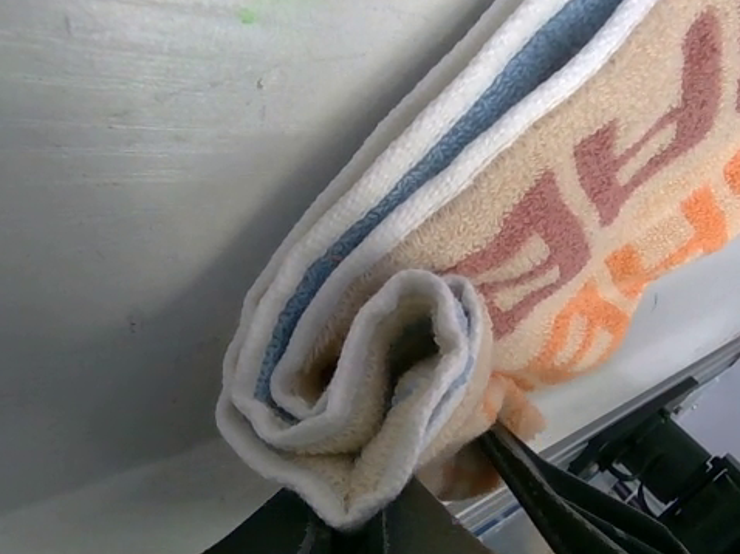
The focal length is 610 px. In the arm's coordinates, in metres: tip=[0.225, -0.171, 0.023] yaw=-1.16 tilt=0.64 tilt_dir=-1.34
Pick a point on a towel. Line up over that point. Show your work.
Towel: pixel (660, 101)
Where the gripper would land: (331, 385)
Gap right in the picture ≈ 0.072 m
Gap up in the picture ≈ 0.066 m
Picture right, in the arm's axes = (cos(yaw), sin(yaw)) = (cos(-1.16), sin(-1.16)) = (0.399, -0.917)
Picture up, in the arm's axes = (-sin(yaw), cos(yaw)) = (0.917, 0.399)
Move = gap right × picture right + gap up × picture up = 0.072 × (0.399, -0.917) + 0.066 × (0.917, 0.399) = (0.089, -0.040) m
Target = tip + move = (0.225, -0.171) + (0.089, -0.040) = (0.314, -0.211) m
Distance to move = √(0.089² + (-0.040)²) = 0.098 m
Already lined up (within 0.02 m)? 0.098 ≥ 0.02, so no
